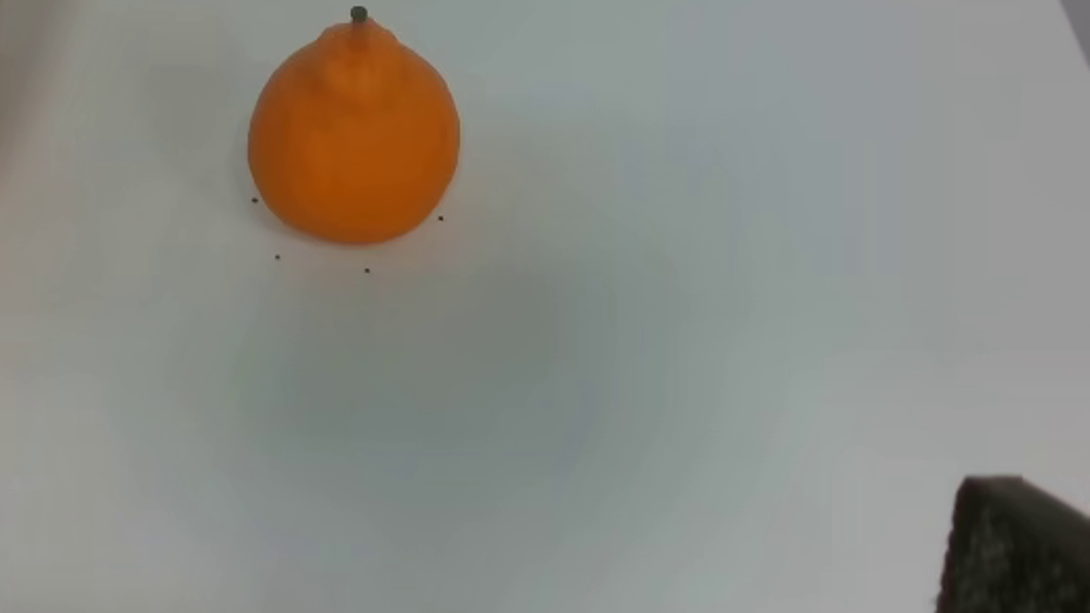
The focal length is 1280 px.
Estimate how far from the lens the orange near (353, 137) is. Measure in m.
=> 0.455 meters
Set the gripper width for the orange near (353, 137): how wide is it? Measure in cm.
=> 8.1 centimeters
